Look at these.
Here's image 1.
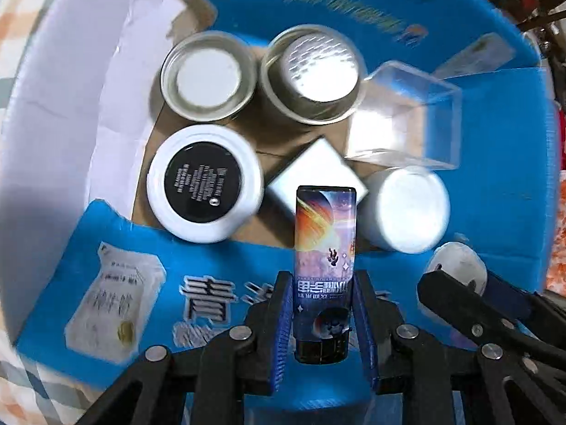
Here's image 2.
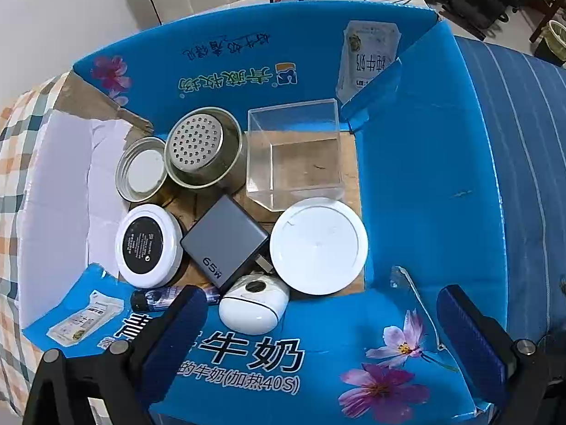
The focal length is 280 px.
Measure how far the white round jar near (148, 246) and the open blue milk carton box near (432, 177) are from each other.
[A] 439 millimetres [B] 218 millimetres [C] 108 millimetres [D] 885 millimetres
B
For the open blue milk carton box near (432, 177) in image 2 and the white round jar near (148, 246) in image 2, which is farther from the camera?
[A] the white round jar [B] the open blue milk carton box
A
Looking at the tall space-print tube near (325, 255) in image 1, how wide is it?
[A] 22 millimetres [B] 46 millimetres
A
